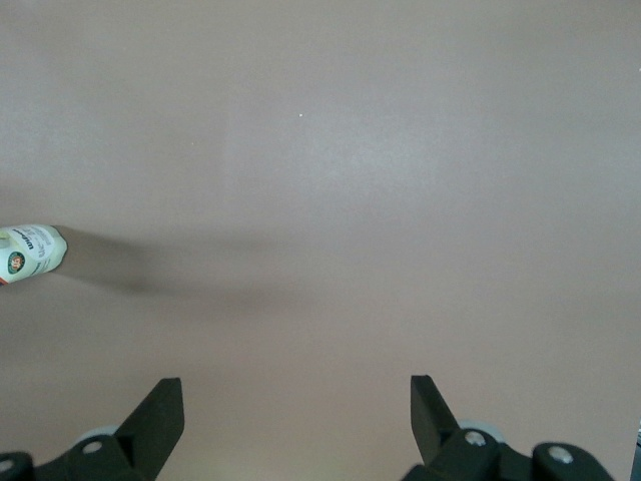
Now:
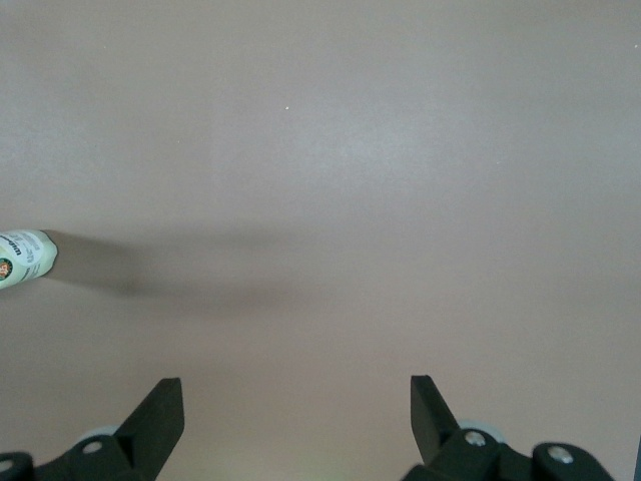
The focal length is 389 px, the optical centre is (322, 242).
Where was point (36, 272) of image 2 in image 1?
[46, 266]
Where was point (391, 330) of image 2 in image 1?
[393, 337]
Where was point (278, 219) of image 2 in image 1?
[287, 224]
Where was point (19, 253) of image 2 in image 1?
[31, 247]
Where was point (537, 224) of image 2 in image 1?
[540, 239]
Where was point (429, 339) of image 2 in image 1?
[430, 347]
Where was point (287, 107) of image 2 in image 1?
[301, 114]
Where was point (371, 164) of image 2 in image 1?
[380, 173]
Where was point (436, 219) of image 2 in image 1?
[441, 230]
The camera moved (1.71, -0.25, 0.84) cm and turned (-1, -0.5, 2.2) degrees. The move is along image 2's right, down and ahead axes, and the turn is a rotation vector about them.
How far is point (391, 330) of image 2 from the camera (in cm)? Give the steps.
Same point in image 1: (393, 337)
Lens distortion: small
Corrected for the turn = (393, 337) rotated by (1, 0.5, -2.2) degrees = (400, 327)
Disparity in x = 400 − 391 = 9 px, too small to triangulate
Depth by eye ≈ 63.7 cm
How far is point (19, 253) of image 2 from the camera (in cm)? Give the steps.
Same point in image 1: (31, 247)
Lens distortion: small
Corrected for the turn = (31, 247) rotated by (1, 0.5, -2.2) degrees = (37, 251)
Disparity in x = 37 − 19 = 18 px
Pixels from centre = 37 − 322 = -285 px
Depth = (focal length × move right − pixels from centre × move ahead) ÷ disparity = (389 × 1.71 − (-285) × 0.84) ÷ 18 = (665.19 − (-239.4)) ÷ 18 = 904.59 ÷ 18 = 50.3 cm
